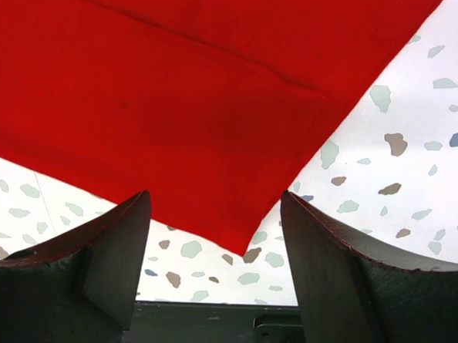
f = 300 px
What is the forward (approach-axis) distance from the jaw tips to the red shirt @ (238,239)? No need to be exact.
That'd be 1 inch.
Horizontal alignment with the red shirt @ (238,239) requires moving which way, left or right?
Right.
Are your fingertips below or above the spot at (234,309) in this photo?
The fingertips appear above the spot at (234,309) in the photo.
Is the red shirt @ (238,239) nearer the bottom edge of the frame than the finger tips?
Yes.
